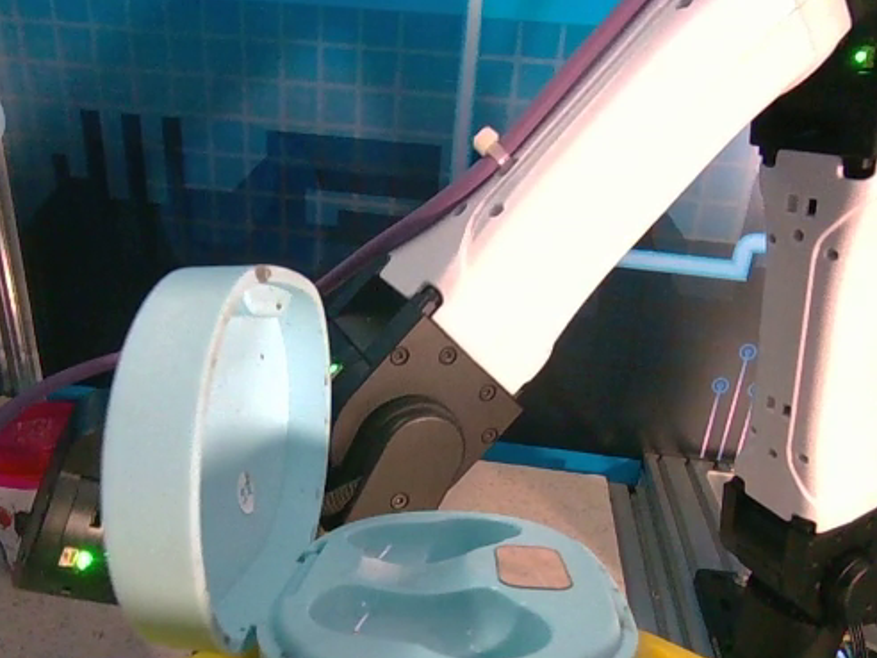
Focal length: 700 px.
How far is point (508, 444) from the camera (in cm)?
76.8
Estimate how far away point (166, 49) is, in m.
0.657
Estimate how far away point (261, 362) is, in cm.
9.5
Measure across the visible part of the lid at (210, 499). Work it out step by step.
Real size ≈ 4.0 cm
Endpoints: (197, 647), (232, 269)
Size in pixels = √((232 − 197)² + (647 − 269)²) = 380 px
